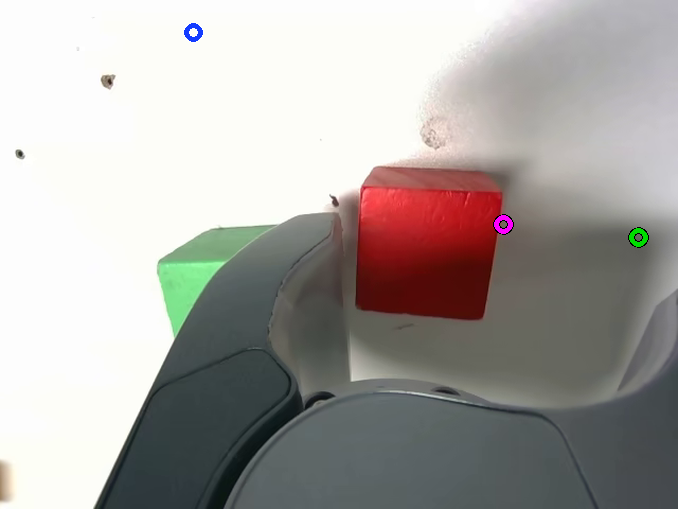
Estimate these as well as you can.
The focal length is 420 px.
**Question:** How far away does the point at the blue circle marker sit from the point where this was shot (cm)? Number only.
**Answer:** 14.8

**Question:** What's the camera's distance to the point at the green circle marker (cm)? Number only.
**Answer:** 14.6

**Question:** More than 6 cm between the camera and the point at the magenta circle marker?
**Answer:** Yes

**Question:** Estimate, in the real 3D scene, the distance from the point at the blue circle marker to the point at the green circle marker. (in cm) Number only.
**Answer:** 17.6

